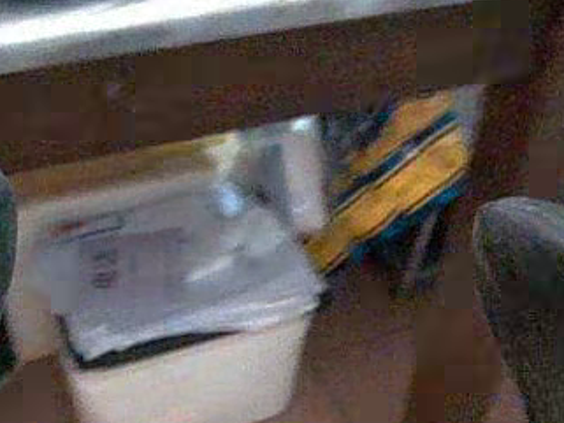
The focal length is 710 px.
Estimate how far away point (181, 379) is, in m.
0.90
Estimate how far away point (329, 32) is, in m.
0.42
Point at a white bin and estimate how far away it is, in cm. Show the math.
Pixel: (159, 404)
Edge pixels: (76, 408), (295, 376)
Size in the image = √((295 − 76)² + (408 − 376)²) = 221 px
Actual size ≈ 30.2 cm
Depth = focal length × actual size ÷ size in the image = 710 × 30.2 ÷ 221 = 97.0 cm
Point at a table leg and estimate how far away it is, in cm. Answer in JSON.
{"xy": [533, 120], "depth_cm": 54.5}
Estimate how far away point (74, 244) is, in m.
0.92
